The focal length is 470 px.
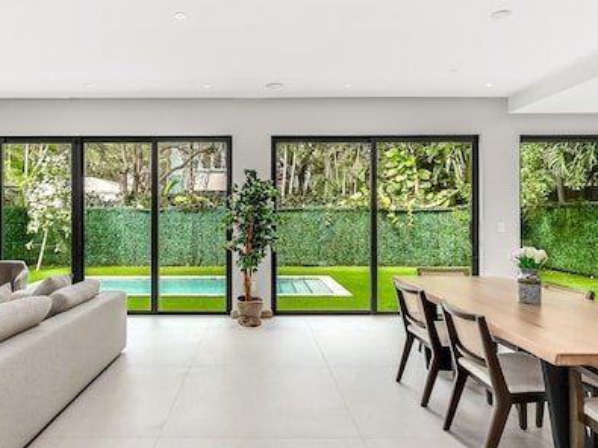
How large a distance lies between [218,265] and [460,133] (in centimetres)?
352

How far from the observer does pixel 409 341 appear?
3.73 m

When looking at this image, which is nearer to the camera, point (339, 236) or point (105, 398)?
point (105, 398)

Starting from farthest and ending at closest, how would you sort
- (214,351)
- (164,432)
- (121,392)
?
(214,351) > (121,392) > (164,432)

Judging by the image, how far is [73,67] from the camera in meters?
4.46

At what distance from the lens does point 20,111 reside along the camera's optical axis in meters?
5.65

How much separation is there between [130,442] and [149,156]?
4.08 metres

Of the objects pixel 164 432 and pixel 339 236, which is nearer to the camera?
pixel 164 432

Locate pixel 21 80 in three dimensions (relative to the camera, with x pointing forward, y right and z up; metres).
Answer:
(4.85, -3.02, 1.56)

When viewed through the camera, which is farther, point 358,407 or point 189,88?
point 189,88

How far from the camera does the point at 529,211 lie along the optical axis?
6370 mm

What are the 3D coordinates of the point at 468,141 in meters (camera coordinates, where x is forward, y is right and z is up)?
(6.22, 2.14, 1.06)

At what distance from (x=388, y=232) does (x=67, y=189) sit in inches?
166

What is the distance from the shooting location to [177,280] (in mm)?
5993

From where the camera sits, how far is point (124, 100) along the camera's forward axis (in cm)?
578

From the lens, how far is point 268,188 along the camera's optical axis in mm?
5568

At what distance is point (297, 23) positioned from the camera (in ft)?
11.9

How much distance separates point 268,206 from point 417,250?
2.09 metres

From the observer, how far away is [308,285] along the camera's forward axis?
20.3 ft

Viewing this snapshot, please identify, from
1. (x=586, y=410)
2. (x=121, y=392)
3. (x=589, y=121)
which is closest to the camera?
(x=586, y=410)

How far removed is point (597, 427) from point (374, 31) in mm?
3010

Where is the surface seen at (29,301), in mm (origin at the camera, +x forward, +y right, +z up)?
(2721, -1649, -476)

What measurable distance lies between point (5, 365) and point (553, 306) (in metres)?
3.11
